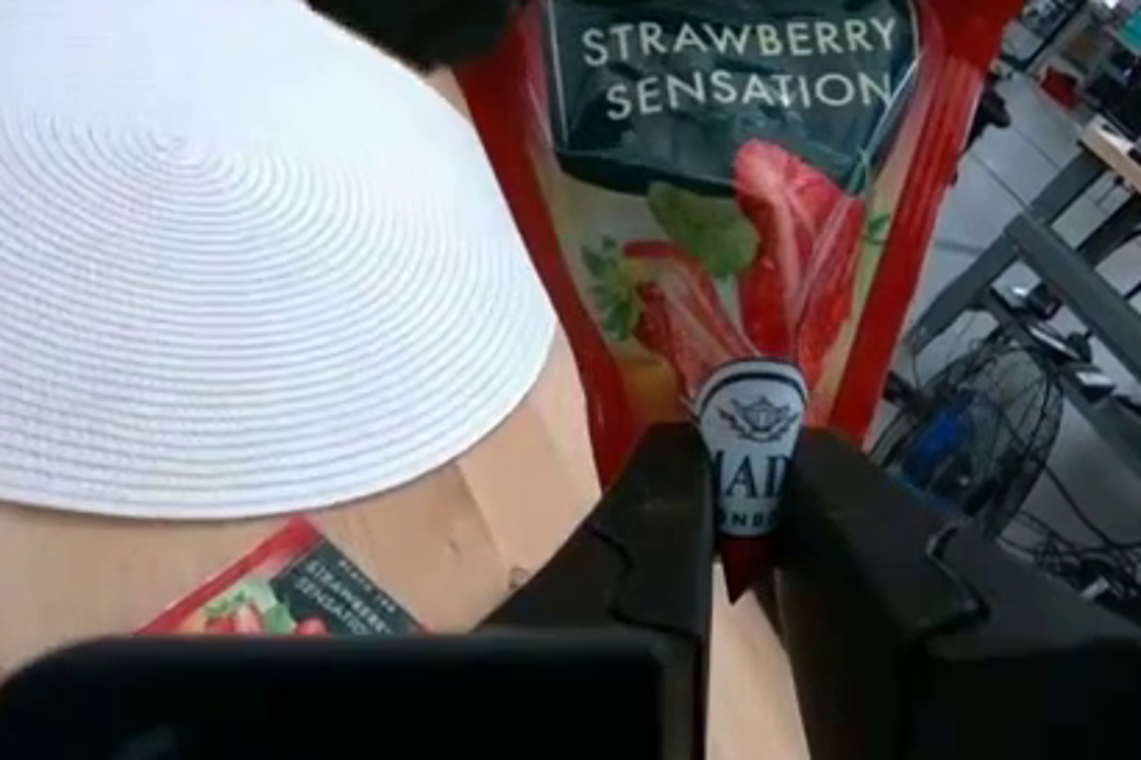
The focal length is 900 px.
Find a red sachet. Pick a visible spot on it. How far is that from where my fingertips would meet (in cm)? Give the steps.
Where the fingertips would meet: pixel (738, 447), depth: about 10.9 cm
Red sachet: pixel (722, 96), depth: about 9.8 cm
Forward = object depth - fingertip depth = 9.8 - 10.9 = -1.1 cm
Right of the fingertips: about -0.3 cm
Down from the fingertips: about -4.0 cm
Distance = sqrt(forward^2 + right^2 + down^2) = sqrt((-1.1)^2 + (-0.3)^2 + (-4.0)^2) = 4.2 cm
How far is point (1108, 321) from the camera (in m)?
2.212
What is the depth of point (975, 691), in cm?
5.1
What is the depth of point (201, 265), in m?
0.346
